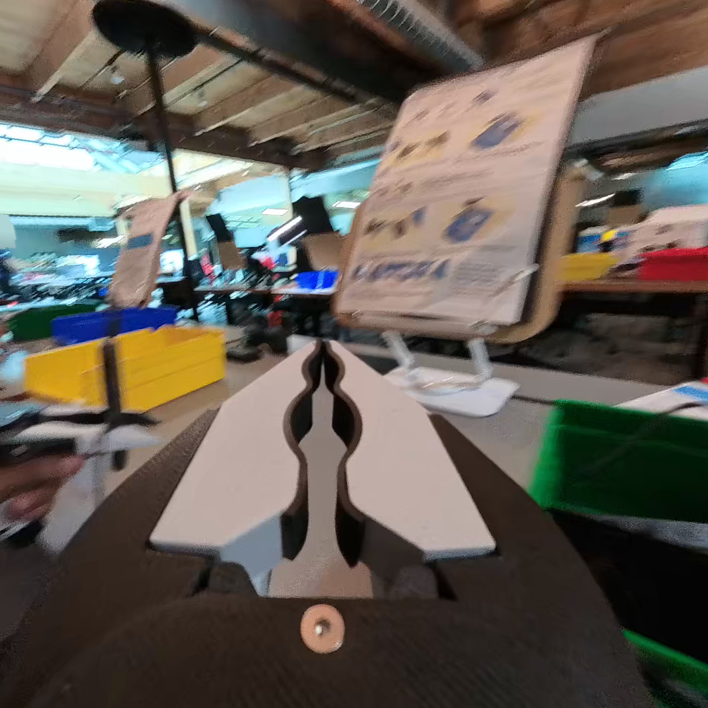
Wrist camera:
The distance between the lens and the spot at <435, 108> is sixty-seven centimetres.
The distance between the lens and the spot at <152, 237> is one hundred thirty-three centimetres.
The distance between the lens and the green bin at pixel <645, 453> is thirty-two centimetres.
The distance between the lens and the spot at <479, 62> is four hundred fifteen centimetres.
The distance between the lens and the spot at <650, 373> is two hundred seventy-seven centimetres.
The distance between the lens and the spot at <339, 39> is three hundred thirty-four centimetres.
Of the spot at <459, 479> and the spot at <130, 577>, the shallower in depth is the spot at <130, 577>.
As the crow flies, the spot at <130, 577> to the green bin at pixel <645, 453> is thirty-nine centimetres.
